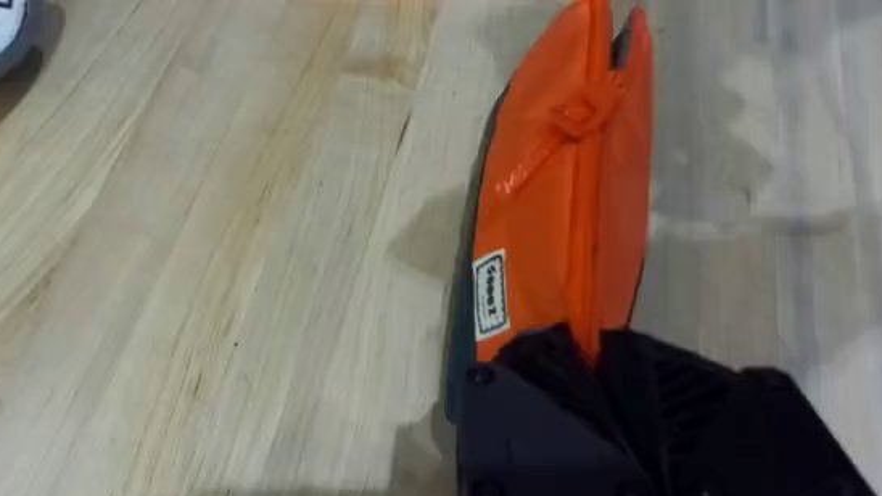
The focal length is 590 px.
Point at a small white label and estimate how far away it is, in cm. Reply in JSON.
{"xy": [490, 266], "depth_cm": 23.3}
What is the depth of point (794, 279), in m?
0.34
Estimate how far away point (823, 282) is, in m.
0.34
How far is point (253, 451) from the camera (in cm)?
25.7
